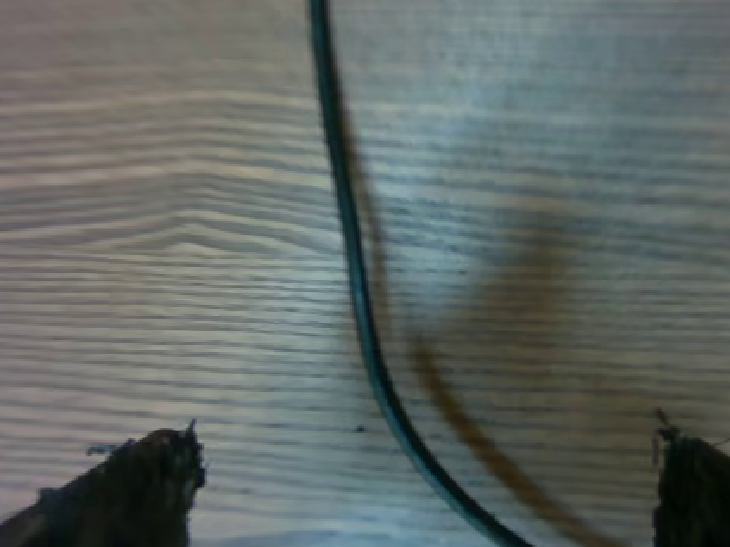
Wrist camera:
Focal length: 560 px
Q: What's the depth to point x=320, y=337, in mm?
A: 162 millimetres.
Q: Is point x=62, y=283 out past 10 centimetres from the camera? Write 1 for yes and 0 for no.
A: 1
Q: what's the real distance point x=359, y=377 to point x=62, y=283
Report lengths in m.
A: 0.096 metres.
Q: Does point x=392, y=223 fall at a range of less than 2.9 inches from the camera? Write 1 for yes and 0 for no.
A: 0
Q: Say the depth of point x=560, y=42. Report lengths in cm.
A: 13.7 centimetres.
